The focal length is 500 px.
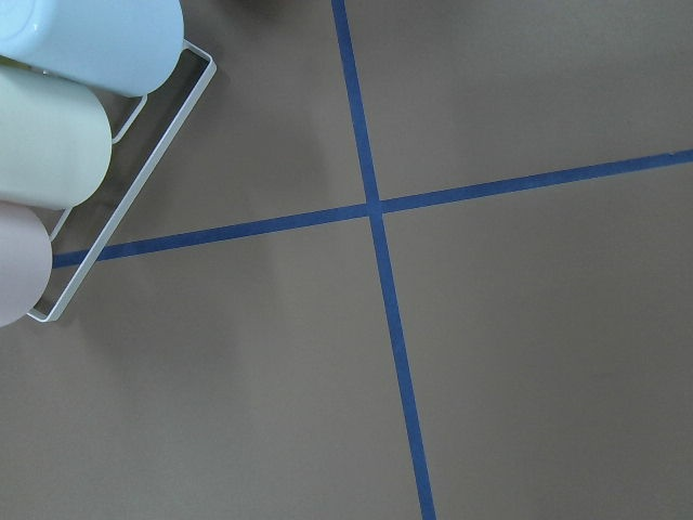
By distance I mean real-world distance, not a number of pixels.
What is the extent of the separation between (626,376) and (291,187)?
29.0 centimetres

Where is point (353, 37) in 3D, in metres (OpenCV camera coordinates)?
(0.005, -0.172, 0.385)

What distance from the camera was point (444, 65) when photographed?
386 mm

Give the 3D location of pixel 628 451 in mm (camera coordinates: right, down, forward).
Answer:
(212, 142, 377)

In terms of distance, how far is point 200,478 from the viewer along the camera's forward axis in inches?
14.49

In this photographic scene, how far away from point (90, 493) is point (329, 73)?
35.7cm

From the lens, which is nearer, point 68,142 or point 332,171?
point 68,142

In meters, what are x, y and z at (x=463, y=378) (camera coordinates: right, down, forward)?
(0.087, 0.086, 0.376)

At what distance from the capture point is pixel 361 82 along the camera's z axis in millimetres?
383

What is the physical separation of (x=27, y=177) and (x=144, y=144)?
0.127 meters

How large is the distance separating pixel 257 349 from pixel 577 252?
25.2cm

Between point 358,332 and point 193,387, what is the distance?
128mm

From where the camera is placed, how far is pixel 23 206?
0.281 meters

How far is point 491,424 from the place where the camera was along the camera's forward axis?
1.232ft

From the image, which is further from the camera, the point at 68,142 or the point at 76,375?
the point at 76,375

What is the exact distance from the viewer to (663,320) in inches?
15.05

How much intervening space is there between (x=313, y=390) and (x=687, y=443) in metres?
0.286

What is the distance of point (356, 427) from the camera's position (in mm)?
373

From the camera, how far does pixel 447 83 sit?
0.385 metres

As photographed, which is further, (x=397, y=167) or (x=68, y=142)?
(x=397, y=167)

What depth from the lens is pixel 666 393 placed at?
38.0 centimetres
